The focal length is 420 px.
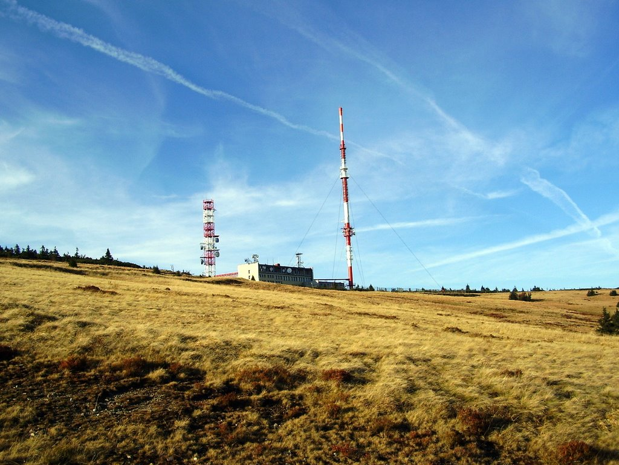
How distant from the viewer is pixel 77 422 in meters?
11.4

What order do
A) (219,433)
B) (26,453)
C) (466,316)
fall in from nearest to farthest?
1. (26,453)
2. (219,433)
3. (466,316)

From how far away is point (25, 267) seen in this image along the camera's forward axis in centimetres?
5703

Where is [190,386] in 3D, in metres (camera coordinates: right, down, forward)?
(-4.22, 5.44, 14.80)

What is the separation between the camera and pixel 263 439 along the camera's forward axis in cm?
1174

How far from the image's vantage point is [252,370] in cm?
1627

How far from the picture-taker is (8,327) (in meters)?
18.0

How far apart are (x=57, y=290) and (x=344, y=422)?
90.6 feet

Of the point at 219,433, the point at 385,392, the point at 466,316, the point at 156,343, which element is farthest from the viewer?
the point at 466,316

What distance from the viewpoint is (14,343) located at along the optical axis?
53.2 feet

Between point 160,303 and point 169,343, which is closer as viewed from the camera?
point 169,343

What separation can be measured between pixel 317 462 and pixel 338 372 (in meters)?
6.16

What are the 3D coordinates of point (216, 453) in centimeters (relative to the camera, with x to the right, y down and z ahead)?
(-237, 565, 1072)

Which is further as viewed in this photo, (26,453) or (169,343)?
(169,343)

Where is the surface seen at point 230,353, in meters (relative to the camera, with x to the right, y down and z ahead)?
(-3.44, 5.26, 18.27)

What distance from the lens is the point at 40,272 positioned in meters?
50.2

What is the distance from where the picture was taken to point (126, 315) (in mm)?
24484

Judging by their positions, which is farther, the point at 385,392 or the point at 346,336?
the point at 346,336

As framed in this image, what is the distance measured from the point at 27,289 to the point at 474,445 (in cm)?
3137

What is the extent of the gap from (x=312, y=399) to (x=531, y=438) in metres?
6.98

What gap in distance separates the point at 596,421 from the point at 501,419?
3.45 m

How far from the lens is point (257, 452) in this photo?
1094 centimetres

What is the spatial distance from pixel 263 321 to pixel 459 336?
45.8ft
